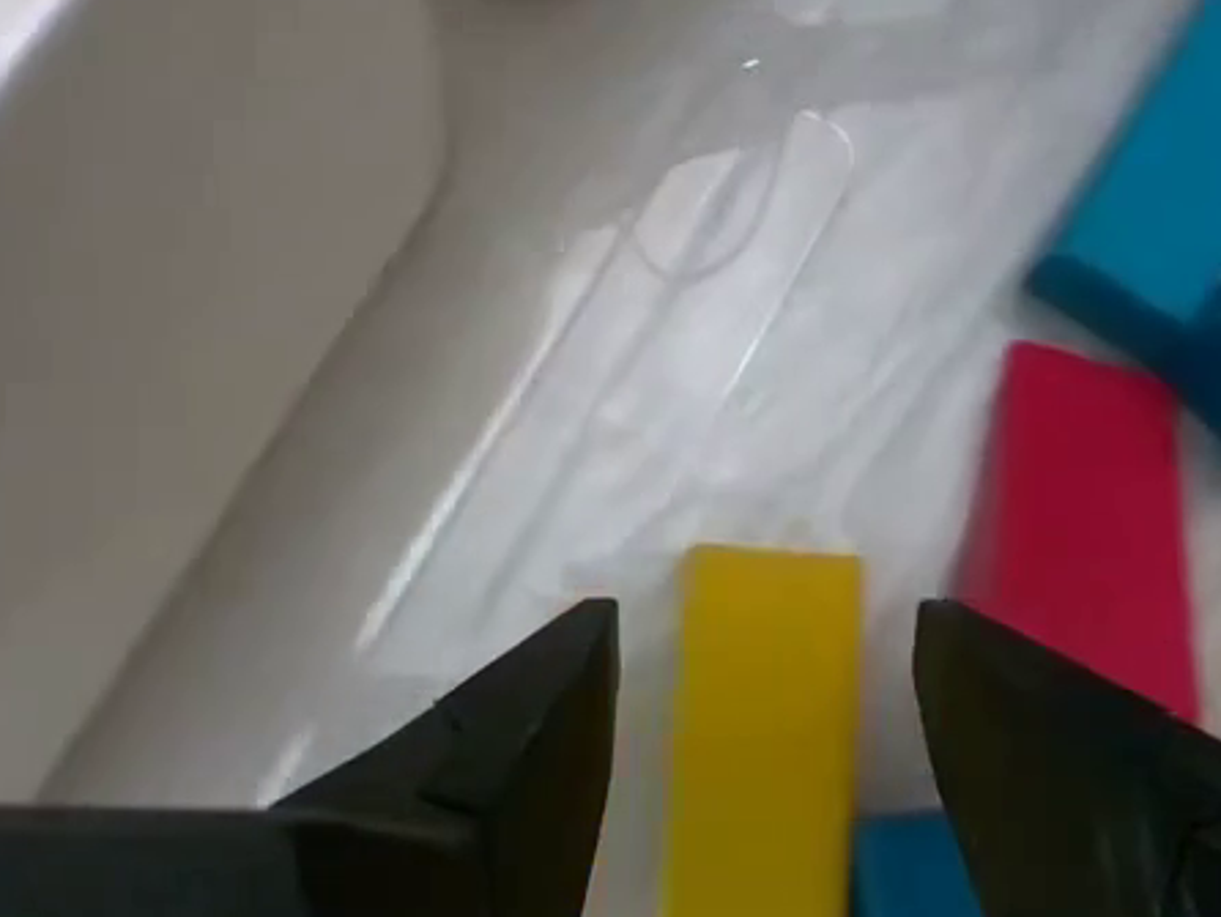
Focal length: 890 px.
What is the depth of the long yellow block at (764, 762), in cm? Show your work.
Actual span ~ 2.5 cm
Opposite edges: (671, 758), (854, 767)
Span in pixels = sqrt((854 - 671)**2 + (767 - 758)**2) = 183 px
Depth = focal length * actual span / span in pixels = 890 * 2.5 / 183 = 12.2 cm
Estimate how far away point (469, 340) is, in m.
0.15
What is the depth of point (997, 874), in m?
0.08
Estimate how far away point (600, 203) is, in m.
0.15
